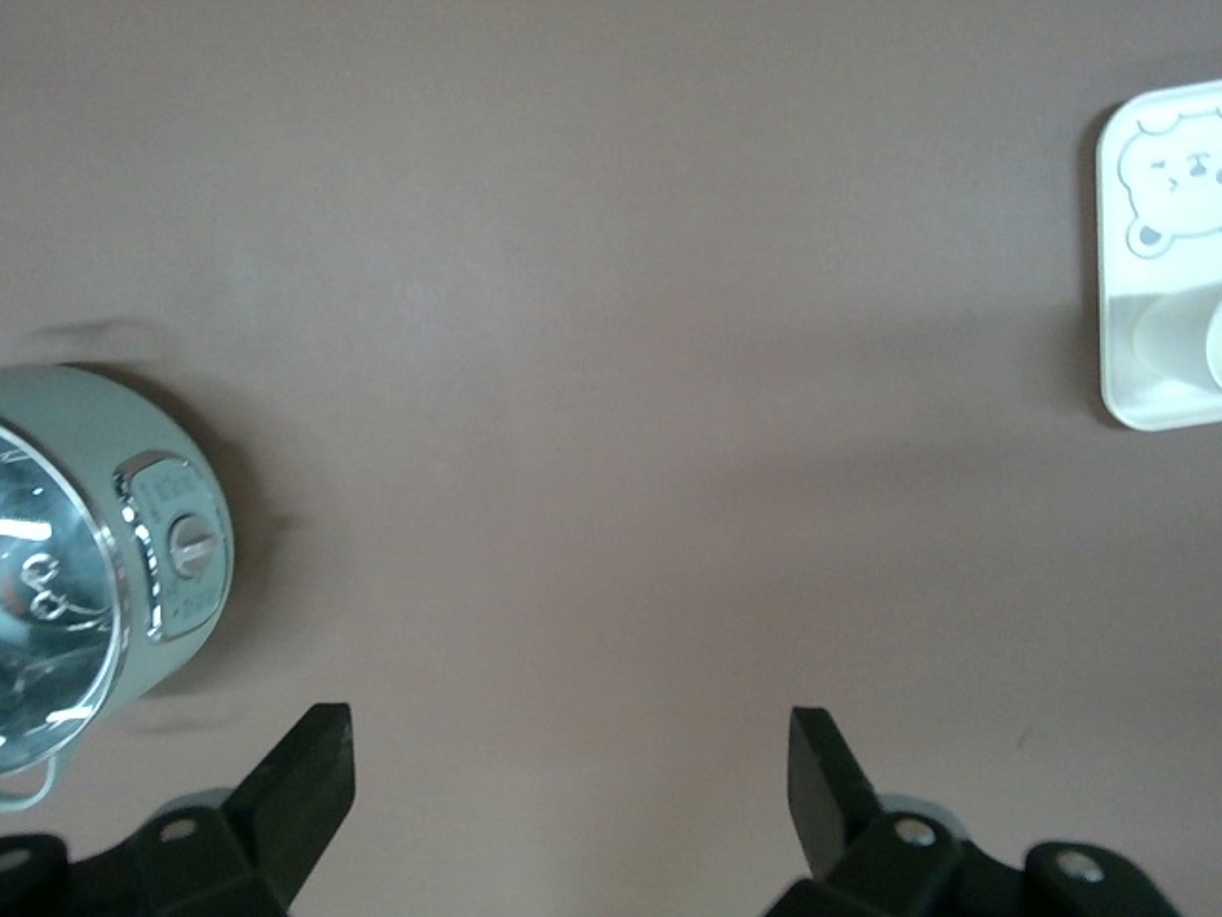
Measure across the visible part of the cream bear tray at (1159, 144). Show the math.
Physical span ≈ 22.1 cm
Edge pixels: (1159, 92), (1159, 428)
Apparent span = 428 − 92 = 336 px
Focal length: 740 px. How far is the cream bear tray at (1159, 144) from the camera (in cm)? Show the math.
Distance from the camera = focal length × physical span ÷ apparent span = 740 × 22.1 ÷ 336 = 48.7 cm
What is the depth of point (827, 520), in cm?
54.5
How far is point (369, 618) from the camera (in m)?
0.57
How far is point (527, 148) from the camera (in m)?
0.50
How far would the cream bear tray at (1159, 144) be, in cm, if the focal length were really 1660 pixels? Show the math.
Distance from the camera = focal length × physical span ÷ apparent span = 1660 × 22.1 ÷ 336 = 109.2 cm
